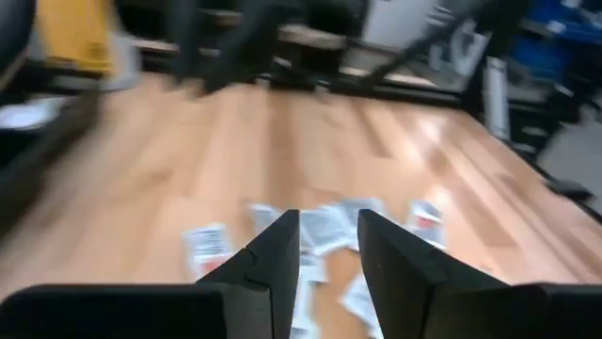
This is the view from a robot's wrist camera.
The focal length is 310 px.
Prompt: Let me know whether the surface at 460,278 is farther from the camera than 30 mm. True or false?
Response: True

Prompt: Which is the closer of the two, the surface at 522,118 or the surface at 407,310?
Response: The surface at 407,310

Prompt: As seen in the photo, which lies farther from the camera: the surface at 517,200 or the surface at 127,198?
Response: The surface at 517,200

Prompt: What's the depth to the surface at 92,257?
Response: 223 mm

Prompt: Camera-to-surface at 539,65 range?
Response: 3573 mm

